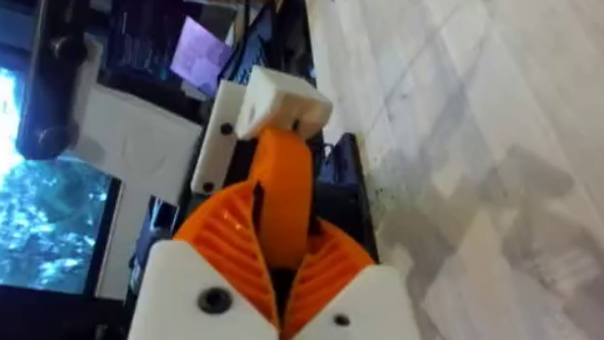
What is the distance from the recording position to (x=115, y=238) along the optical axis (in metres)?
2.443

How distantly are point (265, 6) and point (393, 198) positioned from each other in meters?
0.550

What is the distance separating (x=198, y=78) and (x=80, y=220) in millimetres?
1377

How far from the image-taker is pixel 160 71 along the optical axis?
2034mm

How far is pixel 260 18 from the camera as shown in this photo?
876 millimetres

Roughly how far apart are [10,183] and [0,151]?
197 mm

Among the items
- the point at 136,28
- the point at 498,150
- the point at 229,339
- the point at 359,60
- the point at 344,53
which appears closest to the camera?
the point at 229,339

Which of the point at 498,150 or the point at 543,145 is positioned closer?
the point at 543,145

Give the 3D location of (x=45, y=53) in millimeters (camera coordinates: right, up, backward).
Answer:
(-161, 74, -279)

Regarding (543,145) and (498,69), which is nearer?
(543,145)

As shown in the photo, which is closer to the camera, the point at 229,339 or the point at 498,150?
the point at 229,339

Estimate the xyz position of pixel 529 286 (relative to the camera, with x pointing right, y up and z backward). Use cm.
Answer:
(13.5, -7.0, -27.9)

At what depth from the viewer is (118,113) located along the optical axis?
296mm

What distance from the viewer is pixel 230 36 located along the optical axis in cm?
201.5

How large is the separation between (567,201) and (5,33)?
312.5 centimetres

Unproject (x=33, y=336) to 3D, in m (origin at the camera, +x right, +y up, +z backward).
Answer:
(-0.933, -0.581, -1.519)

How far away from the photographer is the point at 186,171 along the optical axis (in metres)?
0.296

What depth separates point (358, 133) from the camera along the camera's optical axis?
0.531 metres

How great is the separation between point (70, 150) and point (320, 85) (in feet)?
1.403

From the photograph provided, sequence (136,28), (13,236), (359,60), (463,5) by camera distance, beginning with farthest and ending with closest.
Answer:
(13,236) > (136,28) > (359,60) > (463,5)

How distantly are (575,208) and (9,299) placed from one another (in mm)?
1818

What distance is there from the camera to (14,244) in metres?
2.630

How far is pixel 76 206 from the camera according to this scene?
277.6 centimetres
